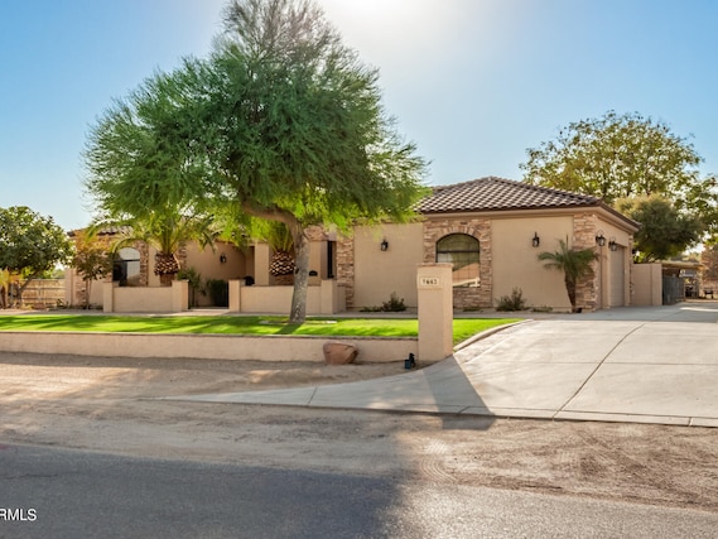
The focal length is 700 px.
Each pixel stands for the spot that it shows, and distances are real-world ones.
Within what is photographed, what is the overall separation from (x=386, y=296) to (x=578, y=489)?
64.2 feet

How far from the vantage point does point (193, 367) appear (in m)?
13.3

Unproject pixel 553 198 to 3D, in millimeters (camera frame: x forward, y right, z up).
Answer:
(23755, 6619, 2408)

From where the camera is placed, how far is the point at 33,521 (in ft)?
15.9

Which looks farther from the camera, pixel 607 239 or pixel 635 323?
pixel 607 239

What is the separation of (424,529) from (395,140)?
1451 cm

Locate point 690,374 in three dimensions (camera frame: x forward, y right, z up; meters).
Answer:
(10.26, 4.87, -1.54)

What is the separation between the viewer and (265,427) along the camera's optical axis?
27.9 ft

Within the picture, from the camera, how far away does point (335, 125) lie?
16.5 metres

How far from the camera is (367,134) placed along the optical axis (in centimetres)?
1725

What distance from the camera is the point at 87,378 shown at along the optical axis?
12545 millimetres

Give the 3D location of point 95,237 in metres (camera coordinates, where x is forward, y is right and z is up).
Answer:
(28.75, -10.95, 1.31)

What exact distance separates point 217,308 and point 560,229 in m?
13.4

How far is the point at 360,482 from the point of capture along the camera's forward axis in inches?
231

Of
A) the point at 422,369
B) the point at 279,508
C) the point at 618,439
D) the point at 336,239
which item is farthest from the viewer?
the point at 336,239

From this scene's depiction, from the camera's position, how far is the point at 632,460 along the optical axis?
657cm

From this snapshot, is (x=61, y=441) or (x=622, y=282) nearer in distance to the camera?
(x=61, y=441)

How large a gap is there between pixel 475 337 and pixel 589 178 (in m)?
34.9

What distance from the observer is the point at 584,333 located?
14352 mm

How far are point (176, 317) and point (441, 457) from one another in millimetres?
16203

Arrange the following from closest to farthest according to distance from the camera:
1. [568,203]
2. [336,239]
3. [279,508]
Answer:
1. [279,508]
2. [568,203]
3. [336,239]

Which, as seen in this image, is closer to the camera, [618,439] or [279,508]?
[279,508]

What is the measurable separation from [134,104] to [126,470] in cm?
1232
